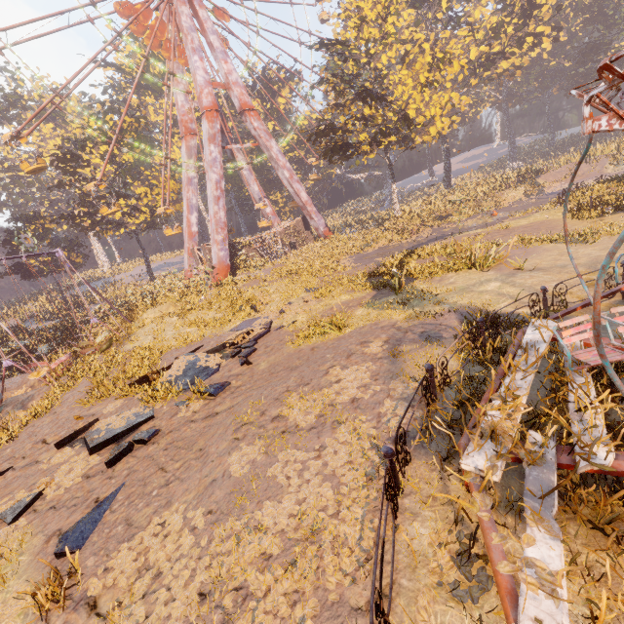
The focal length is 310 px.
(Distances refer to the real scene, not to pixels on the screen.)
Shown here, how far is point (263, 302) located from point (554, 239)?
1365 centimetres

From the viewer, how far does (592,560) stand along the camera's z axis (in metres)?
2.94

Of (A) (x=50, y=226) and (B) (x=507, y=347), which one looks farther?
(A) (x=50, y=226)

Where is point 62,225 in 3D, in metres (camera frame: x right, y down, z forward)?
(-56.79, -19.67, 71.12)

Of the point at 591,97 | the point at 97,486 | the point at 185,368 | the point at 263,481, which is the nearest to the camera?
the point at 591,97

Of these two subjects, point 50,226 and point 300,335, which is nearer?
point 300,335

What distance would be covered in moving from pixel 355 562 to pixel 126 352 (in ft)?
53.2

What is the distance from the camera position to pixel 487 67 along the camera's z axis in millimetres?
34656

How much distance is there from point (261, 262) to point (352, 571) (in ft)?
97.8

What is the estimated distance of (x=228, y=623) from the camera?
3238 mm

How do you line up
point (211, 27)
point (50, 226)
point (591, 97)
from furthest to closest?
point (50, 226) > point (211, 27) > point (591, 97)

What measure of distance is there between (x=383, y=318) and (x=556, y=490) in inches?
297

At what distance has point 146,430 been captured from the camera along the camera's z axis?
7.84m

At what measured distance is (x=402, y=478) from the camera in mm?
4293

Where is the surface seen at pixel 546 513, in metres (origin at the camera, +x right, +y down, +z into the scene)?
(2.04, 1.75, 2.71)

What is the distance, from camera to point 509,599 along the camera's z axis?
2303 millimetres

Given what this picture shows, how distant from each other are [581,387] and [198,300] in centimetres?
2118

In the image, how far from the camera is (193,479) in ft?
19.1

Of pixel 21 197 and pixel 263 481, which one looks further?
pixel 21 197

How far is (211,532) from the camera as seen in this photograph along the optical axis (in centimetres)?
437

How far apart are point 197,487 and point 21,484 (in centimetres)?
533

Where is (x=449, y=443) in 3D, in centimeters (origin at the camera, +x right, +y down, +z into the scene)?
(203, 193, 459)

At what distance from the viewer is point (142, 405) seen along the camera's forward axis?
9.62 m
